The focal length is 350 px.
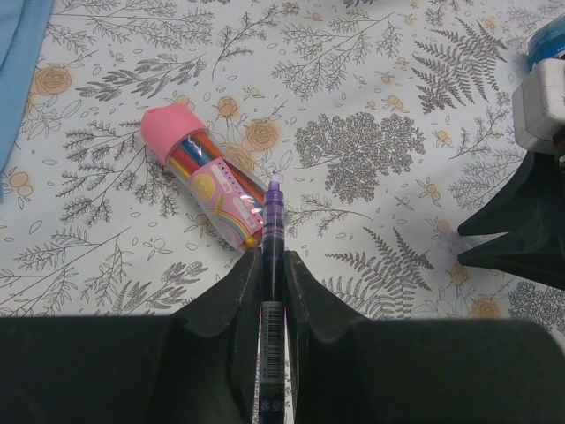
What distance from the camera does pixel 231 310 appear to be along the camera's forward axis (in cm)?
8.2

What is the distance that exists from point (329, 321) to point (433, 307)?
25.5 cm

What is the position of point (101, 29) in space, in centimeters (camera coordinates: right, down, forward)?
(-15.3, -16.3, 30.1)

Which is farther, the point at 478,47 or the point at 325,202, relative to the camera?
the point at 478,47

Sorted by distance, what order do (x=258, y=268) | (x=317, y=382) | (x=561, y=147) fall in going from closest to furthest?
(x=317, y=382)
(x=258, y=268)
(x=561, y=147)

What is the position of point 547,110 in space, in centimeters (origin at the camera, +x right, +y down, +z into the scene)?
(12.2, -4.7, 15.3)

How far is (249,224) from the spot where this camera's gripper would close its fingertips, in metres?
0.088

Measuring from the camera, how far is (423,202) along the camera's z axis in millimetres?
316

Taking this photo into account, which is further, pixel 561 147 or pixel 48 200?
pixel 48 200

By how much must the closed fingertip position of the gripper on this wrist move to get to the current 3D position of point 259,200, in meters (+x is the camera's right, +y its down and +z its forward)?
(-0.010, -0.028, 0.092)

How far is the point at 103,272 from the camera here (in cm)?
24.9

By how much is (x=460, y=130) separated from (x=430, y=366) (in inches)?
14.78

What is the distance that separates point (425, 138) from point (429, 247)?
0.109 metres

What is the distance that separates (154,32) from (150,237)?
0.189 m

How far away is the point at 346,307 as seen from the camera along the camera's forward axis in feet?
0.283

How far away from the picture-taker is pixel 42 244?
246mm

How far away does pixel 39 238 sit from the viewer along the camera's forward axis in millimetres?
247

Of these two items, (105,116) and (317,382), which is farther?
(105,116)

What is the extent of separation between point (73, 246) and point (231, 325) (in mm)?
227

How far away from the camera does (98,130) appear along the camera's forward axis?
0.277m

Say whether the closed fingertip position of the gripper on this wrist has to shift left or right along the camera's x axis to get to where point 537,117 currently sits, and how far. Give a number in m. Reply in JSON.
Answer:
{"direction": "right", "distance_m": 0.123}

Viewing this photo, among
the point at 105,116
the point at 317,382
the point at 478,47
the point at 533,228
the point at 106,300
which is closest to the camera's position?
the point at 317,382

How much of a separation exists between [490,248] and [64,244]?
12.49 inches

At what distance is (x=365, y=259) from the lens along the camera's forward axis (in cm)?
29.0

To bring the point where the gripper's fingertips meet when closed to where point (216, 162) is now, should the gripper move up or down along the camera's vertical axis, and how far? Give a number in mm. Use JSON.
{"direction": "up", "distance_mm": 55}

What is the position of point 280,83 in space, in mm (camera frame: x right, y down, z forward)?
(4, -123, 322)

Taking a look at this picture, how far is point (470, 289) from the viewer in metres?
0.302
